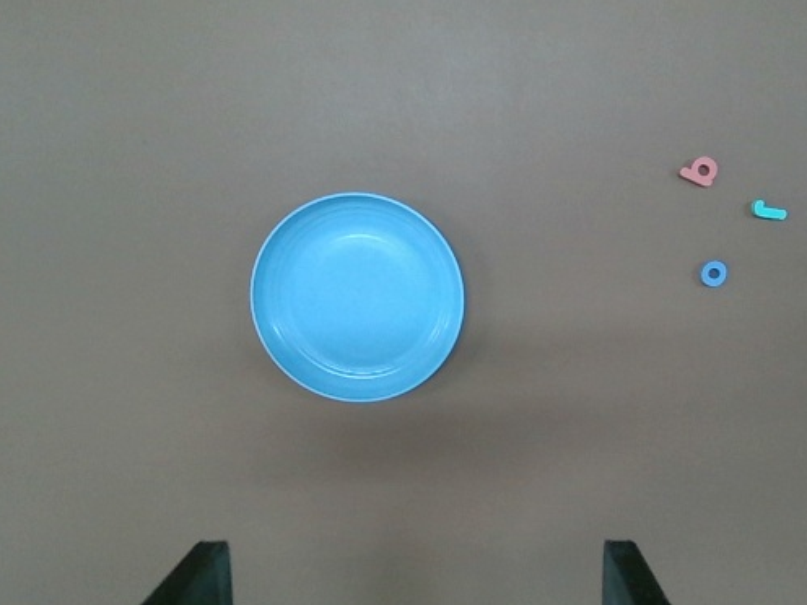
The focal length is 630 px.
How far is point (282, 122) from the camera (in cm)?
57.5
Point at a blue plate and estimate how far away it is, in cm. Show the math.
Pixel: (358, 288)
Edge pixels: (251, 297), (462, 297)
Span in pixels = 462 - 251 = 211 px
Actual span ≈ 19.7 cm
Depth = focal length × actual span / span in pixels = 630 × 19.7 / 211 = 58.8 cm
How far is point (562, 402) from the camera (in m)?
0.636
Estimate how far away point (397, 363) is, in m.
0.616
